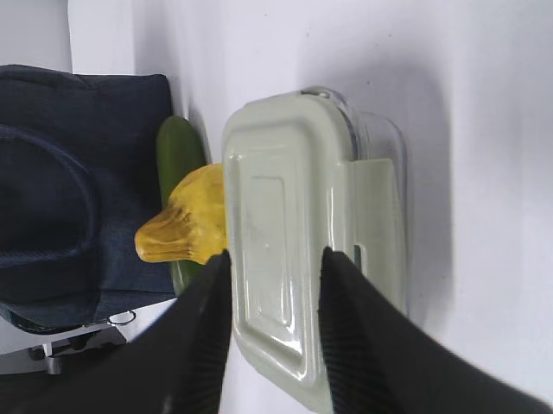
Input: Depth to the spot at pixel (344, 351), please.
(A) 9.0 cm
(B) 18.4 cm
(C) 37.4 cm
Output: A
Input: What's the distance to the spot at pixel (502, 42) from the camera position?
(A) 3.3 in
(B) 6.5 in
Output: B
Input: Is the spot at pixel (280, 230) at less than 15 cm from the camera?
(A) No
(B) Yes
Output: A
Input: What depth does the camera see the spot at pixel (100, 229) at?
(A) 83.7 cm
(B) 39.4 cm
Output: B
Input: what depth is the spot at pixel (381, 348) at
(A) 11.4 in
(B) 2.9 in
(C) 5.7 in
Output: B
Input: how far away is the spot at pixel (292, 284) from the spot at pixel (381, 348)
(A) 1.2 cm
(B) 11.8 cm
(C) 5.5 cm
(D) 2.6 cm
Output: B
